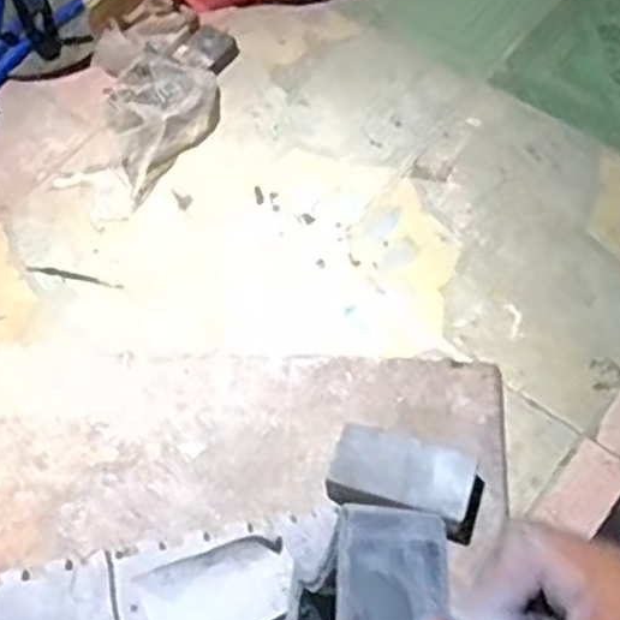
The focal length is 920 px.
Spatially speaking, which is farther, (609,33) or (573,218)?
(609,33)

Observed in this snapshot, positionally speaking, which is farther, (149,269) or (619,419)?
(149,269)

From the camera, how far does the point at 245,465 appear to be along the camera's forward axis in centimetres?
65.3

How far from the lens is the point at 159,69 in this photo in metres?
1.304

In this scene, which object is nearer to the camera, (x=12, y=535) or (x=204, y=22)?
(x=12, y=535)

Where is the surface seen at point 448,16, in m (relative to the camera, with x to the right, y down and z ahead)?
(0.218, -0.462, 1.443)

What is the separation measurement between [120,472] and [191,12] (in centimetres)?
90.4

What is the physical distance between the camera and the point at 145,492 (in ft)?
2.120

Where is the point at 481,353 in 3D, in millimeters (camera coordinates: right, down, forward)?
(210, 54, 1135)

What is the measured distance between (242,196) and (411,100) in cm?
28.8

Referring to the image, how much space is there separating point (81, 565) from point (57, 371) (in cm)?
15.2

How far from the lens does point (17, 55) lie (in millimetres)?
1397

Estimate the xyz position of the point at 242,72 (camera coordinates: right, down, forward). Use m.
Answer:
(-0.102, -0.355, 1.366)

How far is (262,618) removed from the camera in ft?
1.921

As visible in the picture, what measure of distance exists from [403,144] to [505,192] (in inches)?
6.16

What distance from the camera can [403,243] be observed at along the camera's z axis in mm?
1213

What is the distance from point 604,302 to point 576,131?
27.4 cm

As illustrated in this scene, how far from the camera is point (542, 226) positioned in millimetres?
1225

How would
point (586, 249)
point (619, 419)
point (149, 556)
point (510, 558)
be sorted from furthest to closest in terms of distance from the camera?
1. point (586, 249)
2. point (619, 419)
3. point (149, 556)
4. point (510, 558)

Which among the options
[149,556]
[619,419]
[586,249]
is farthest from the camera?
[586,249]

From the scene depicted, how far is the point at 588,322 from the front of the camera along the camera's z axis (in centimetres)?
115.3

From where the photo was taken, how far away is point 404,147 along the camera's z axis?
4.205 feet

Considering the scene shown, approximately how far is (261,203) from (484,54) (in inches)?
16.67
